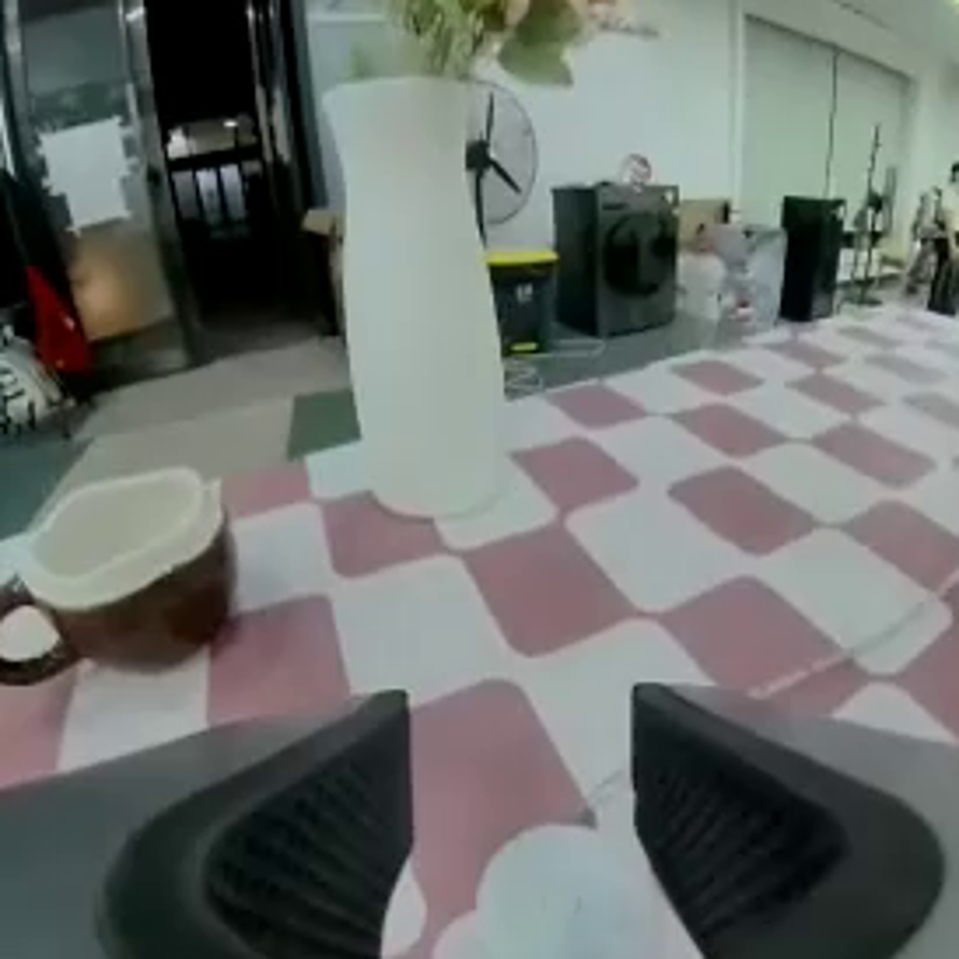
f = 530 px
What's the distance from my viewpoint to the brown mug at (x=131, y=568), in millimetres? 186 millimetres
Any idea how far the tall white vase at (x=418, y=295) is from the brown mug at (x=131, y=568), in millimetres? 183 millimetres
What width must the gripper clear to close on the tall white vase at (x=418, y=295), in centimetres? 7.9 centimetres
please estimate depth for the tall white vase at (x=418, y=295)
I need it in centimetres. 26.2 centimetres
